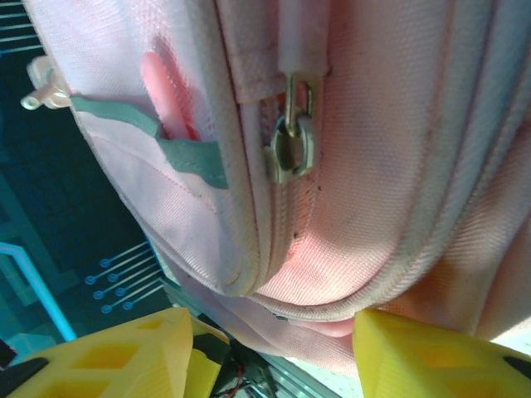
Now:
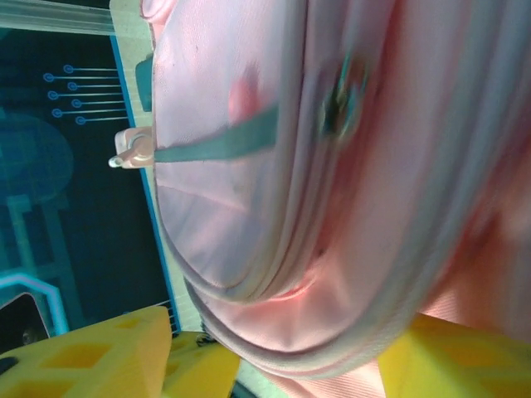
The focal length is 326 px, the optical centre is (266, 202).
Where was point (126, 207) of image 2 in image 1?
[78, 152]
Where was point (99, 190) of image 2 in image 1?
[42, 136]
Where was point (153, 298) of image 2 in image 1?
[129, 242]
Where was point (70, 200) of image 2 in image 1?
[9, 151]
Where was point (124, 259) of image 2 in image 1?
[88, 208]
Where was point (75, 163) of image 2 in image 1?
[4, 108]
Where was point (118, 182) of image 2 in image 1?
[61, 124]
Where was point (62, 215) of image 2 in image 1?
[5, 170]
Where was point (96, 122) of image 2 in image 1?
[15, 53]
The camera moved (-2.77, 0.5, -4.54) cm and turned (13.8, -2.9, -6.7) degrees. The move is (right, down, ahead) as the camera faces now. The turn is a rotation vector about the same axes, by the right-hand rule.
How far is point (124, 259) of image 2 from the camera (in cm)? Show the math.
In image 1: (88, 208)
Lens distortion: small
With the camera's turn undone = (88, 208) rotated by (-13.8, 2.9, 6.7) degrees = (101, 267)
Parallax in x = 101 - 124 = -23 px
Pixels from centre = 101 - 266 = -165 px
Depth = (focal length * move right - pixels from centre * move ahead) / parallax = (326 * (-2.77) - (-165) * (-4.54)) / (-23) = (-903.02 - 749.1) / (-23) = -1652.12 / (-23) = 71.8 cm
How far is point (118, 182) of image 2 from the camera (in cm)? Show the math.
In image 1: (61, 124)
Lens distortion: small
With the camera's turn undone = (61, 124) rotated by (-13.8, 2.9, 6.7) degrees = (95, 184)
Parallax in x = 95 - 118 = -23 px
Pixels from centre = 95 - 266 = -171 px
Depth = (focal length * move right - pixels from centre * move ahead) / parallax = (326 * (-2.77) - (-171) * (-4.54)) / (-23) = (-903.02 - 776.34) / (-23) = -1679.36 / (-23) = 73.0 cm
